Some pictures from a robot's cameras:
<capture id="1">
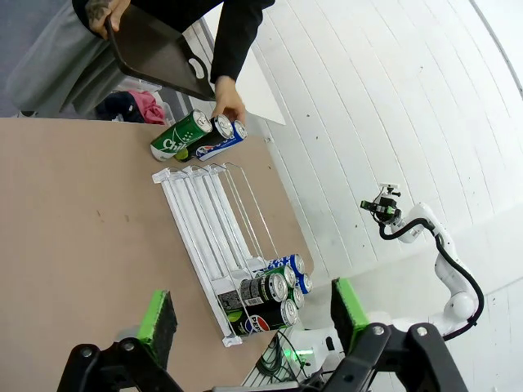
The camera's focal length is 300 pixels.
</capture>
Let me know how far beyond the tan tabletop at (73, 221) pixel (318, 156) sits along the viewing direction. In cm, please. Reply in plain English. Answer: Approximately 170.6cm.
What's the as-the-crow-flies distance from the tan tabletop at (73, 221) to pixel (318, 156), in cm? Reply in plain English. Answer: Somewhere around 187.3cm.
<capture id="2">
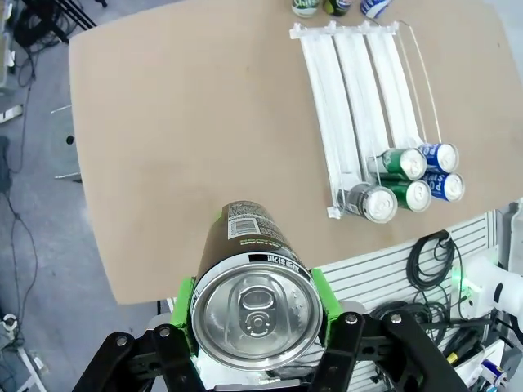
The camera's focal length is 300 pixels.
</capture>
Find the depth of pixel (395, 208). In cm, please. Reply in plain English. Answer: It's 42.6cm away.
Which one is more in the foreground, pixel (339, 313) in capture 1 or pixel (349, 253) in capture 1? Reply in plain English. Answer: Looks like pixel (339, 313) in capture 1.
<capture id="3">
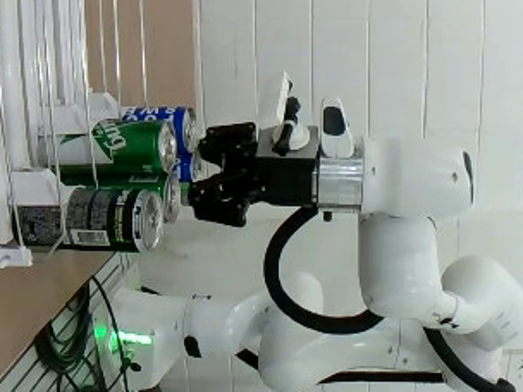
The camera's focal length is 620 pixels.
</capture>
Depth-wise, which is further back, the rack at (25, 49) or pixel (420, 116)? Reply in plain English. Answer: pixel (420, 116)
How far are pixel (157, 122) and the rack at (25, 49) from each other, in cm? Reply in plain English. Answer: About 15.3cm.
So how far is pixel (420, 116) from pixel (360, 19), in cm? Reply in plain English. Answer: I'd say 39.6cm.
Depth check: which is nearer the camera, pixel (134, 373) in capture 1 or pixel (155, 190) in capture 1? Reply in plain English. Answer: The closer one is pixel (134, 373) in capture 1.
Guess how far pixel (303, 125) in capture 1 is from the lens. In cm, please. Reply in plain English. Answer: Pixel (303, 125) in capture 1 sits about 208.6cm away.
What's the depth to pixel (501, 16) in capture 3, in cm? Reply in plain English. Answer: 197.2cm.
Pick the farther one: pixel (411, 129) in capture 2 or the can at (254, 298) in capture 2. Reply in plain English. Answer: I'd go with pixel (411, 129) in capture 2.
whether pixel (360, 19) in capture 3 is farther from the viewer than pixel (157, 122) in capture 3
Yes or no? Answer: Yes.
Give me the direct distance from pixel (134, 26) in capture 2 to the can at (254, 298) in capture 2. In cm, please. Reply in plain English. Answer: Close to 61.2cm.
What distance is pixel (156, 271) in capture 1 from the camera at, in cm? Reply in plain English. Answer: Approximately 48.0cm.
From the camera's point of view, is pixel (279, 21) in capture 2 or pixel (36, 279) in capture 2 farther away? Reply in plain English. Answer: Pixel (36, 279) in capture 2 is farther.
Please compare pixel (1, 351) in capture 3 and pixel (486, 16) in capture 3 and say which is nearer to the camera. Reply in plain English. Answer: That would be pixel (1, 351) in capture 3.
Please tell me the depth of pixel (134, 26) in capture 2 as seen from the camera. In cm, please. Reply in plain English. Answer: Somewhere near 50.1cm.
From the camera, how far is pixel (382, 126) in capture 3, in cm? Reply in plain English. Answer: Around 214.8cm.
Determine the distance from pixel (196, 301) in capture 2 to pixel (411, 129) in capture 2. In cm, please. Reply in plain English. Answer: Just about 59.9cm.
